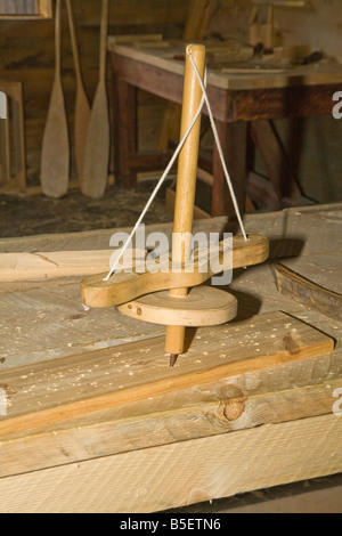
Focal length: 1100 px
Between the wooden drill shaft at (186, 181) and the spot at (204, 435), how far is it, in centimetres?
~39 cm
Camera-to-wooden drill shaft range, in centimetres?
I'd estimate 164 cm.
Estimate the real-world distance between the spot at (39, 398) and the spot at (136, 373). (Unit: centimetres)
Close to 16 cm.
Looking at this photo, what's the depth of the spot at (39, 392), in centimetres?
It's roughly 165 cm from the lens.
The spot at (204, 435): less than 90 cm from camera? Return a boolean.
false
